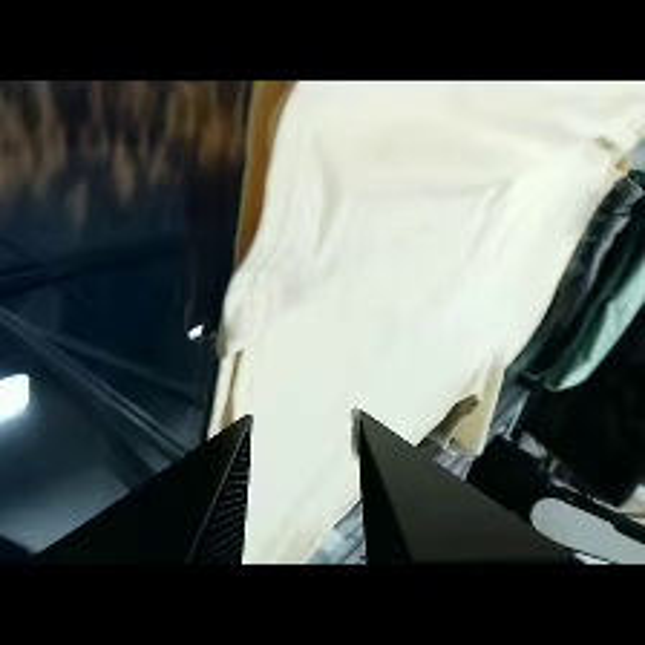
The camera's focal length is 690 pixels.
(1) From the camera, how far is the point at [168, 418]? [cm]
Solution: Roughly 32.1 cm.
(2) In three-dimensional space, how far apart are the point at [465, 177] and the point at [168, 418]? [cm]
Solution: Roughly 26.0 cm.
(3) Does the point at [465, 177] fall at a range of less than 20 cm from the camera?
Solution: No.
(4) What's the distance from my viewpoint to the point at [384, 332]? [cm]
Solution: Roughly 48.2 cm.
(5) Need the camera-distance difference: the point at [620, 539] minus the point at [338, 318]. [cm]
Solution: Roughly 39.6 cm.
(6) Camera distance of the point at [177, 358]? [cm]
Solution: Roughly 30.1 cm.
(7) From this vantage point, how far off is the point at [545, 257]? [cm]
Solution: Roughly 76.4 cm.
